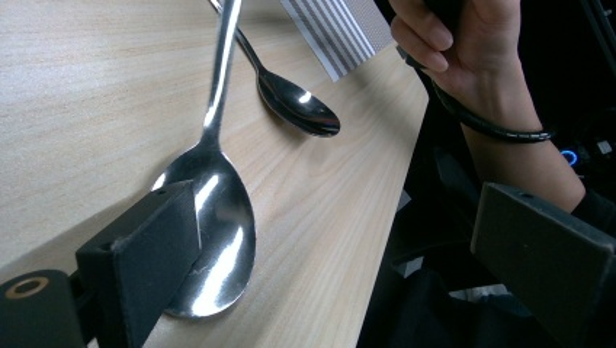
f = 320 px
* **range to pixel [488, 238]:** 89 millimetres
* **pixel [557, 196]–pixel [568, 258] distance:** 310 millimetres
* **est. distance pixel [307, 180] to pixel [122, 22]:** 102 millimetres
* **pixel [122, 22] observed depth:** 115 millimetres
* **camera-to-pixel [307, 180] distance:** 162 millimetres
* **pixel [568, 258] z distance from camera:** 65 millimetres
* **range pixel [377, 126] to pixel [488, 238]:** 187 millimetres
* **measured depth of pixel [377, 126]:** 266 millimetres
